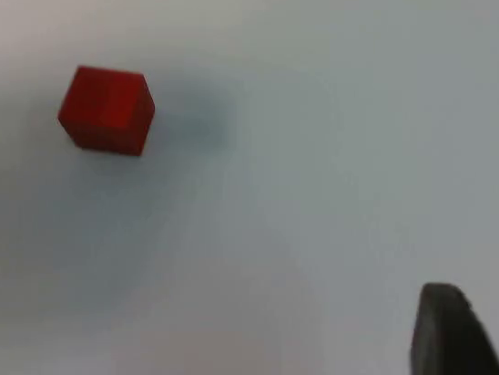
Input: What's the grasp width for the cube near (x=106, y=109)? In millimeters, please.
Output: About 67 millimeters, judging by the image.
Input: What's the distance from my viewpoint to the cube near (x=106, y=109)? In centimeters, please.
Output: Close to 39.2 centimeters.
